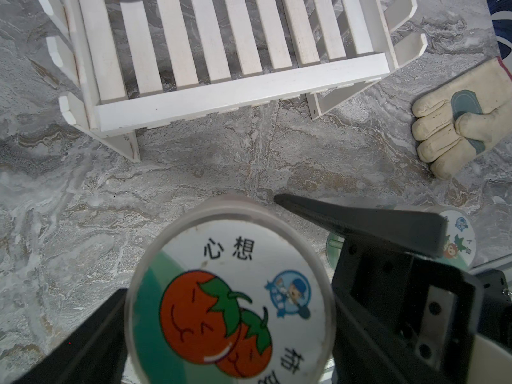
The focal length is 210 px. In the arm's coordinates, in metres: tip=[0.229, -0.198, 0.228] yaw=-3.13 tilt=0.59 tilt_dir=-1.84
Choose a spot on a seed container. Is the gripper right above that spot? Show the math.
Seed container: pixel (230, 292)
Where the gripper would land: (230, 301)
Gap right in the picture ≈ -0.003 m
Gap up in the picture ≈ 0.009 m
Picture right, in the arm's axes = (cos(yaw), sin(yaw)) = (cos(-3.13), sin(-3.13)) = (-1.000, -0.012)
Picture up, in the arm's axes = (-sin(yaw), cos(yaw)) = (0.012, -1.000)
Move = gap right · picture right + gap up · picture up = -0.003 · (-1.000, -0.012) + 0.009 · (0.012, -1.000) = (0.003, -0.009) m
New position = tip + move = (0.229, -0.198) + (0.003, -0.009) = (0.232, -0.207) m
Distance to move = √(0.003² + (-0.009)²) = 0.009 m
Lined up (within 0.02 m)? 0.009 < 0.02, so yes
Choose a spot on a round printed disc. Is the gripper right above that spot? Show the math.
Round printed disc: pixel (459, 229)
Where the gripper would land: (230, 301)
Gap right in the picture ≈ 0.325 m
Gap up in the picture ≈ 0.007 m
Picture right, in the arm's axes = (cos(yaw), sin(yaw)) = (cos(-3.13), sin(-3.13)) = (-1.000, -0.012)
Picture up, in the arm's axes = (-sin(yaw), cos(yaw)) = (0.012, -1.000)
Move = gap right · picture right + gap up · picture up = 0.325 · (-1.000, -0.012) + 0.007 · (0.012, -1.000) = (-0.325, -0.011) m
New position = tip + move = (0.229, -0.198) + (-0.325, -0.011) = (-0.096, -0.209) m
Distance to move = √((-0.325)² + (-0.011)²) = 0.325 m
Lined up (within 0.02 m)? 0.325 ≥ 0.02, so no
